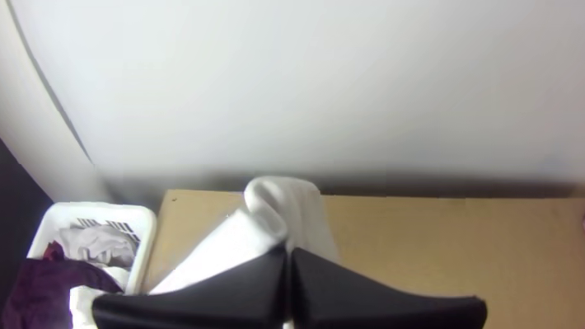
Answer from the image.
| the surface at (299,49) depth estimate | 0.45 meters |
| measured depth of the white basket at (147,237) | 0.47 meters |
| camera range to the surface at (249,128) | 0.60 meters |
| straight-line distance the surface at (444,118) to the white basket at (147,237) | 0.62 meters |
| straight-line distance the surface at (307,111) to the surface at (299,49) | 0.13 meters |
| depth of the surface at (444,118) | 0.51 meters |
